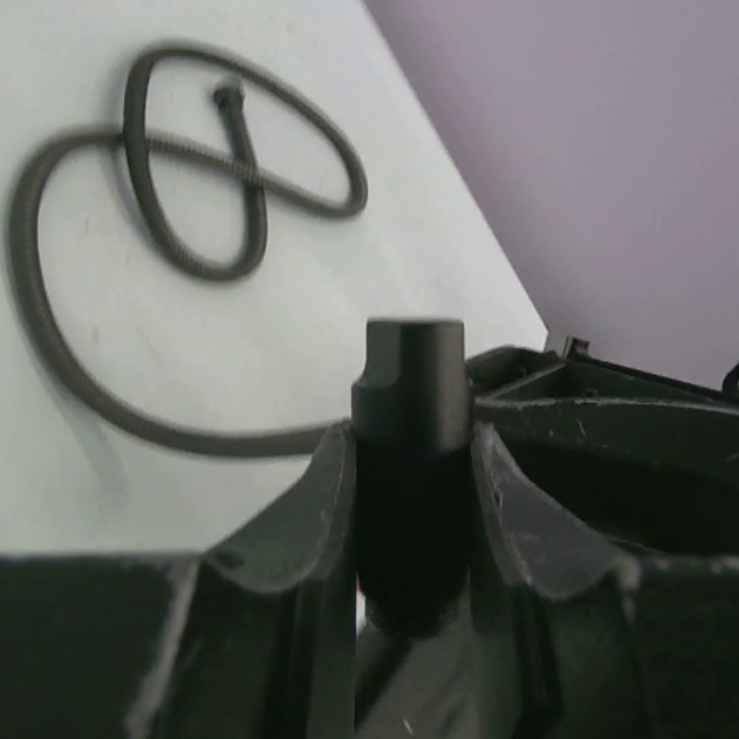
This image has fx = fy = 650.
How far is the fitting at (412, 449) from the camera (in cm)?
12.9
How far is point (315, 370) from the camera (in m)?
0.49
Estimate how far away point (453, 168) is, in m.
0.79
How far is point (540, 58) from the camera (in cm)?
77.1
